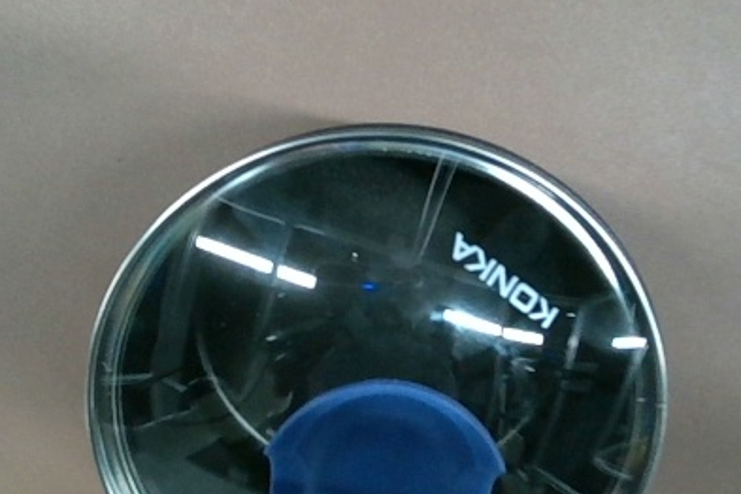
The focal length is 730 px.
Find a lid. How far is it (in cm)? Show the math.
Position in the image: (349, 259)
Edge pixels: (89, 392), (664, 392)
Size in the image = 664 - 89 = 575 px
Actual size ≈ 17.3 cm
Distance from the camera = focal length * actual size / size in the image = 730 * 17.3 / 575 = 22.0 cm
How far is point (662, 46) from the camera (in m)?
0.272
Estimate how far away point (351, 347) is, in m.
0.224
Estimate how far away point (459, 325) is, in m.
0.229
